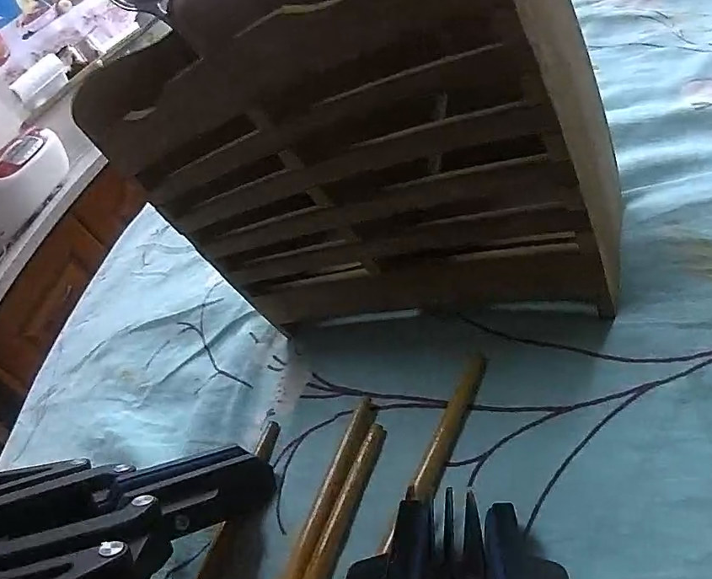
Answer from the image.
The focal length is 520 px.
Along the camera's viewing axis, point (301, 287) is 19.5 cm out.
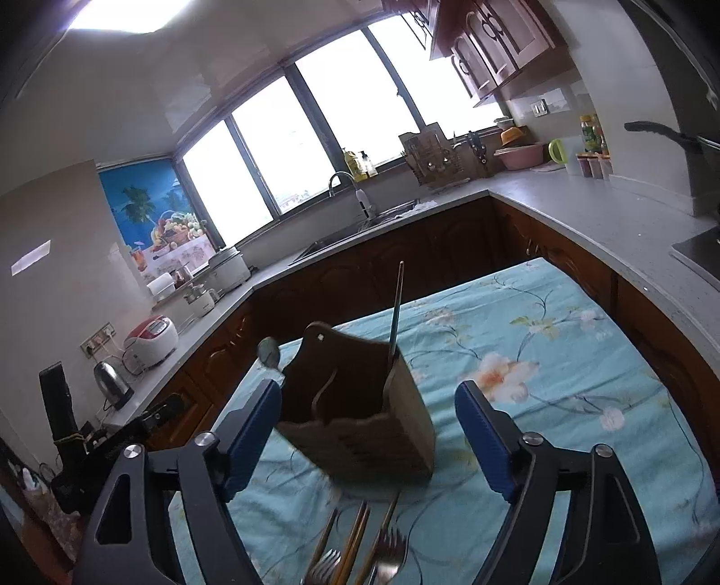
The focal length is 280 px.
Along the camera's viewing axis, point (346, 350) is 27.5 cm out.
